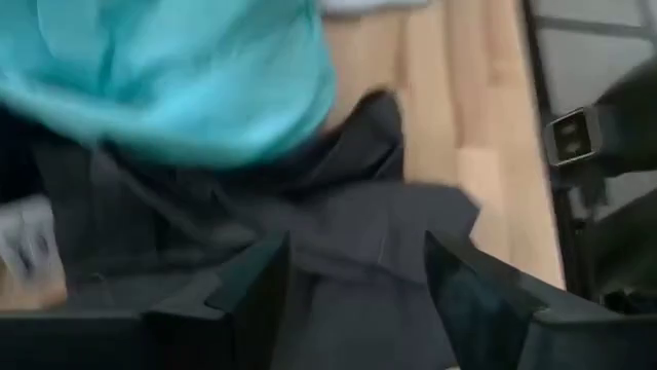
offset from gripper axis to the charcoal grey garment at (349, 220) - right 0.002 meters; down 0.043 meters
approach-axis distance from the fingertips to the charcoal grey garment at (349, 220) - 0.110 meters
